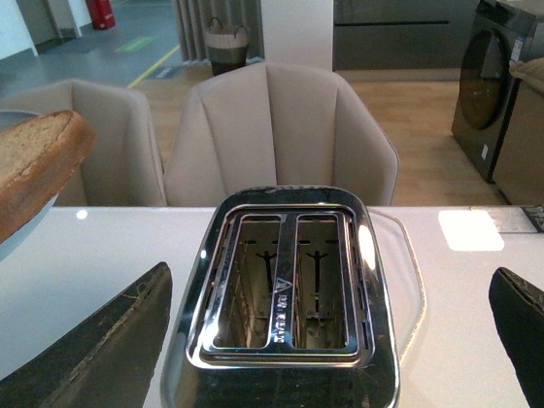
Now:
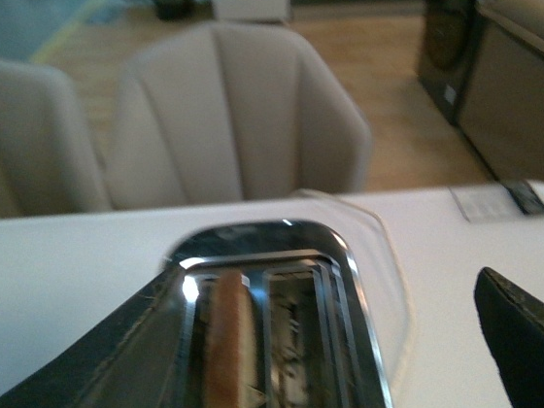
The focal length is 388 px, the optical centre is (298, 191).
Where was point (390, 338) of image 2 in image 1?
[403, 318]
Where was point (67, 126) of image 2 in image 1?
[139, 134]
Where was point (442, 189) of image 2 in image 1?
[462, 208]
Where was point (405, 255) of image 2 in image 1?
[423, 255]
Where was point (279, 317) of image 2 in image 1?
[306, 263]
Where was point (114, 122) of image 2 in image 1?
[177, 135]
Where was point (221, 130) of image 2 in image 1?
[265, 152]
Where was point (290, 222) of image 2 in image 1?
[319, 185]
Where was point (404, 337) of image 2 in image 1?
[416, 319]
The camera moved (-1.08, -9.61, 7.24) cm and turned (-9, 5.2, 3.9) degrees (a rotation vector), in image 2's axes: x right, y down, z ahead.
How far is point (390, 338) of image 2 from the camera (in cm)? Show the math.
Same point in image 1: (403, 318)
Lens distortion: small
With the camera's turn undone = (403, 318) rotated by (9, -5.2, -3.9) degrees = (369, 246)
Disparity in y = 246 - 338 = -92 px
Pixels from centre = 246 - 191 = 55 px
Depth = (focal length * move down - pixels from centre * move ahead) / disparity = (388 * (-9.61) - 55 * 7.24) / (-92) = (-3728.68 - 398.2) / (-92) = -4126.88 / (-92) = 44.9 cm
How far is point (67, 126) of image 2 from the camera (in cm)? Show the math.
Same point in image 1: (139, 134)
Lens distortion: small
With the camera's turn undone = (139, 134) rotated by (9, -5.2, -3.9) degrees = (84, 79)
Disparity in y = 79 - 126 = -47 px
Pixels from centre = 79 - 191 = -112 px
Depth = (focal length * move down - pixels from centre * move ahead) / disparity = (388 * (-9.61) - (-112) * 7.24) / (-47) = (-3728.68 - (-810.88)) / (-47) = -2917.8 / (-47) = 62.1 cm
